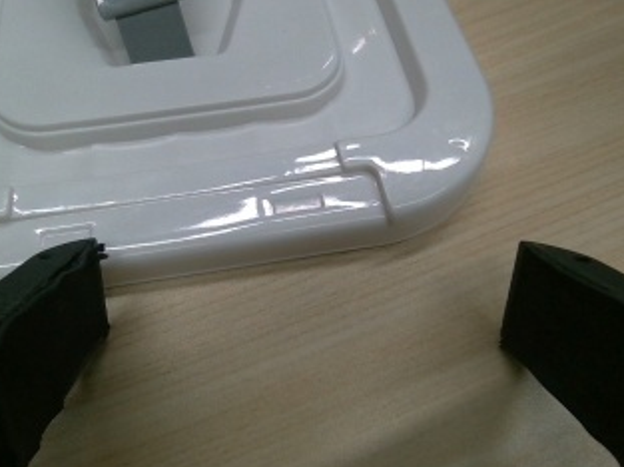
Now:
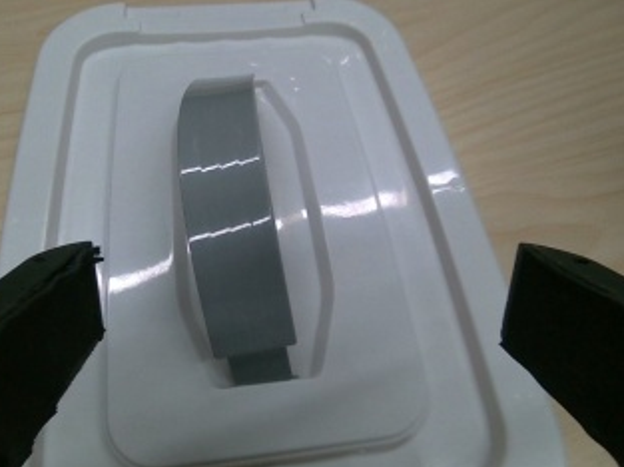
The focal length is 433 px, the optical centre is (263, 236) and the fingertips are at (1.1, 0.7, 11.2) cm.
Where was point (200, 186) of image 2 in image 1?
out of view
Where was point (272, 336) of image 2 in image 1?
out of view
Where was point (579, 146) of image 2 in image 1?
out of view
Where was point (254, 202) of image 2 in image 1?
out of view
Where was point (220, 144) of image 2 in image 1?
out of view
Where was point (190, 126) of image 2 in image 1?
out of view
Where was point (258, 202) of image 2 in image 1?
out of view
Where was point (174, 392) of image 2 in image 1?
[65, 70]
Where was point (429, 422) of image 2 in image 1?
[344, 95]
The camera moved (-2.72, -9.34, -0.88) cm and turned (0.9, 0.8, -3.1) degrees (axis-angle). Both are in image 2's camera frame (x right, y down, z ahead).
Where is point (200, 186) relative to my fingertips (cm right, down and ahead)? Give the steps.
In image 1: out of view, so can't triangulate
Depth by eye ≈ 11.9 cm
Right of the camera = (x − centre x) × depth / focal length = (200 − 263) × 11.9 / 433 = -1.7 cm
Down from the camera = (y − centre y) × depth / focal length = (186 − 236) × 11.9 / 433 = -1.4 cm
From the fingertips = (right, down, depth) − fingertips = (-1.7, -1.4, 11.9) − (1.1, 0.7, 11.2) = (-2.8, -2.1, 0.7) cm
If I closed now, would that point be between the fingertips? maybe
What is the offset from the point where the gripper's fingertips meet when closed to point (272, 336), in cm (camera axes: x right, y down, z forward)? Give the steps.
In image 1: out of view, so can't triangulate
Depth by eye ≈ 12.1 cm
Right of the camera = (x − centre x) × depth / focal length = (272 − 263) × 12.1 / 433 = 0.3 cm
Down from the camera = (y − centre y) × depth / focal length = (336 − 236) × 12.1 / 433 = 2.8 cm
From the fingertips = (right, down, depth) − fingertips = (0.3, 2.8, 12.1) − (1.1, 0.7, 11.2) = (-0.8, 2.1, 0.9) cm
If I closed now, would that point be between the fingertips? no
